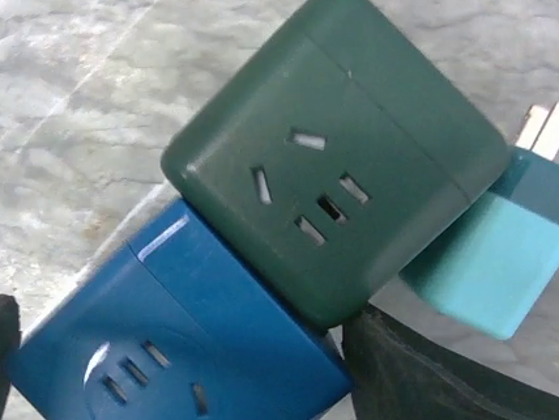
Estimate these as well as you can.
Suppose a camera move to centre the teal plug at 479,275 is too small. Which side of centre will the teal plug at 479,275 still be on, left or right?
Options: right | left
Answer:
right
Someone behind the camera has a finger on the teal plug at 479,275. Should I tell them to slide it right or left to reach the green socket cube at 337,155?
Options: right | left
Answer:
left
To push the green socket cube at 337,155 closer to the blue cube adapter at 171,369, which way in the camera image should the gripper shove it, left or right?
Options: right | left
Answer:
left
